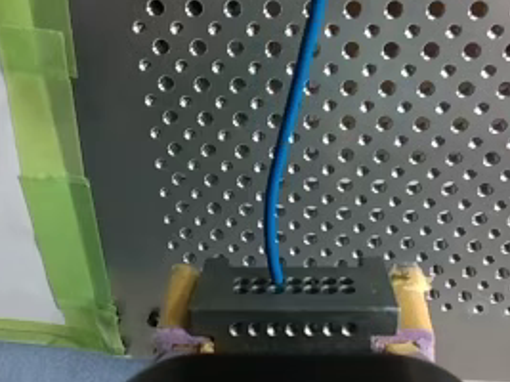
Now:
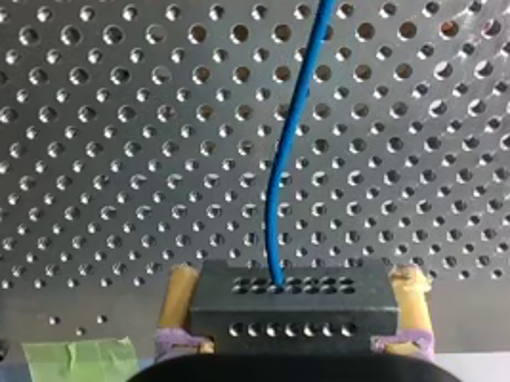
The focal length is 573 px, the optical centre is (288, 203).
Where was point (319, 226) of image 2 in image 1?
[471, 261]
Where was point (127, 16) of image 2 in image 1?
[326, 69]
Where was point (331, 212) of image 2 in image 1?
[484, 250]
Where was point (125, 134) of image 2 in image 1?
[305, 170]
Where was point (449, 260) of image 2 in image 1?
out of view
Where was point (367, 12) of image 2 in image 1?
out of view
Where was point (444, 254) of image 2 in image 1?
out of view
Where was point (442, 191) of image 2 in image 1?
out of view
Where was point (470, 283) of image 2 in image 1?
out of view
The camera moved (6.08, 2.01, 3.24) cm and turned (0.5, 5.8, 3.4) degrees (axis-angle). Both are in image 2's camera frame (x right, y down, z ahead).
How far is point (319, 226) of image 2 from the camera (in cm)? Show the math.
Match in image 1: (471, 261)
Lens distortion: small
Without the rotation = (471, 261) rotated by (-0.5, -5.8, -3.4) degrees = (412, 255)
Parallax in x = 412 − 319 = 93 px
Pixels from centre = 412 − 288 = 124 px
Depth = (focal length × move right − pixels from centre × move ahead) / parallax = (573 × 6.08 − 124 × 3.24) / 93 = (3483.84 − 401.76) / 93 = 3082.08 / 93 = 33.1 cm
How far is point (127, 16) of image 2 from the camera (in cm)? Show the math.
Match in image 1: (326, 69)
Lens distortion: small
Without the rotation = (326, 69) rotated by (-0.5, -5.8, -3.4) degrees = (260, 74)
Parallax in x = 260 − 127 = 133 px
Pixels from centre = 260 − 288 = -28 px
Depth = (focal length × move right − pixels from centre × move ahead) / parallax = (573 × 6.08 − (-28) × 3.24) / 133 = (3483.84 − (-90.72)) / 133 = 3574.56 / 133 = 26.9 cm
